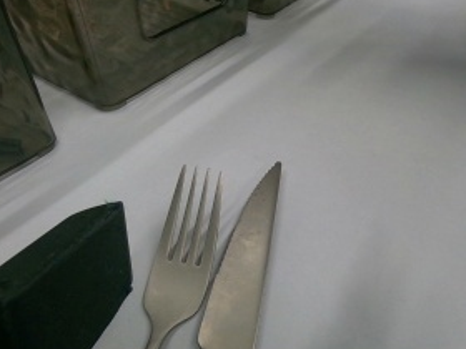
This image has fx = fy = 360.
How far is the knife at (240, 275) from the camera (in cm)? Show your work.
Physical span ≈ 1.8 cm
Edges: (219, 272), (263, 279)
Span in pixels = √((263 - 219)² + (279 - 272)²) = 45 px
Distance = focal length · physical span / span in pixels = 360 · 1.8 / 45 = 14.4 cm
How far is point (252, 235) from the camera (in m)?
0.161
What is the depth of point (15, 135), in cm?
16.8
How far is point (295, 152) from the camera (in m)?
0.207
